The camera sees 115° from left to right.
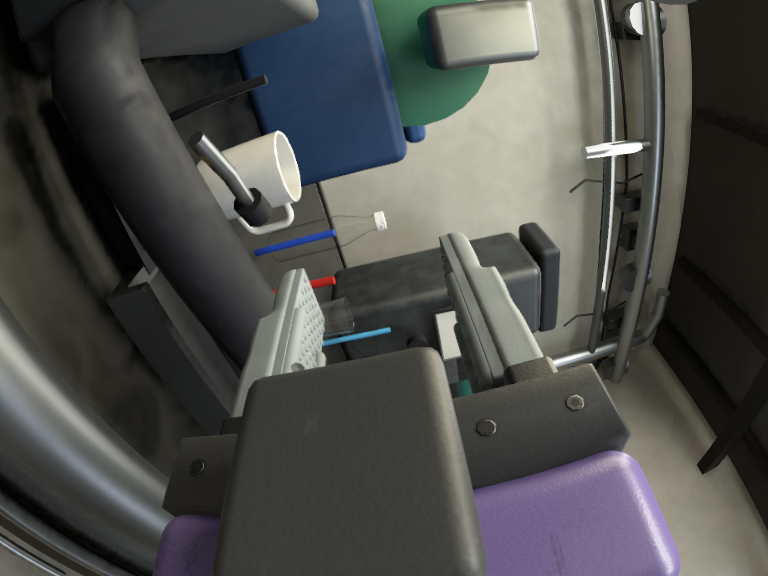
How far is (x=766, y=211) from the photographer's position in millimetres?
1907

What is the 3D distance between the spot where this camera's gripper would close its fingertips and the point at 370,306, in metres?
0.855

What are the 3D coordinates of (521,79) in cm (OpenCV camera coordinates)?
(101.7, -154.2, 241.0)

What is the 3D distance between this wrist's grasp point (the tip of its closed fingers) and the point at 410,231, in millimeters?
2976

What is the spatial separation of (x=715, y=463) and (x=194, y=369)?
4411 millimetres

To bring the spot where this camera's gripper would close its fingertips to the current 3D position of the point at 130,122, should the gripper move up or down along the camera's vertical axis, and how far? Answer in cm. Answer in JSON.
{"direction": "up", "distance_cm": 10.1}

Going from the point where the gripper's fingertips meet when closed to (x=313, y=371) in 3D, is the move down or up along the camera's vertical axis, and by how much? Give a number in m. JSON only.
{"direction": "down", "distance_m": 0.016}

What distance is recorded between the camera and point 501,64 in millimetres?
2348

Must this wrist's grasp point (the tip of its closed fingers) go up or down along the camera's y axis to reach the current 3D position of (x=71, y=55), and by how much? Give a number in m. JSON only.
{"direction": "up", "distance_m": 0.140}

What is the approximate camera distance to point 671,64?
7.362 ft

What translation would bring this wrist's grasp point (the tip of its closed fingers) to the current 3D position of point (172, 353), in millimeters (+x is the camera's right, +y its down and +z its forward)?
(-181, 60, 135)

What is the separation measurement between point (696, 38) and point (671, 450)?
3997mm

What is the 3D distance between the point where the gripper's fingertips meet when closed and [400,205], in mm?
2874

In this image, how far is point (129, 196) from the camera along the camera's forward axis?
0.688 ft

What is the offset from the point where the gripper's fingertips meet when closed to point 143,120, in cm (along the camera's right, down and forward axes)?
(-15.2, -10.4, 3.7)

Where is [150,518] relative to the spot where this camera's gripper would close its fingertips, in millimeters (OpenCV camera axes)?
(-147, 151, 23)

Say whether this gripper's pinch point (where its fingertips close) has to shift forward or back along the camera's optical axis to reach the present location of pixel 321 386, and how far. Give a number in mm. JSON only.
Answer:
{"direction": "back", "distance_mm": 105}

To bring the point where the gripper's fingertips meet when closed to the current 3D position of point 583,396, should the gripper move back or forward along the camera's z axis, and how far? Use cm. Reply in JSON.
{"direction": "back", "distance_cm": 9.4}

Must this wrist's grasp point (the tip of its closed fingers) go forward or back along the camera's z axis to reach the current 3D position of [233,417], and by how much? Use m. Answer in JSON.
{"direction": "back", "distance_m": 0.067}

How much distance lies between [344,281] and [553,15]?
2.600 meters
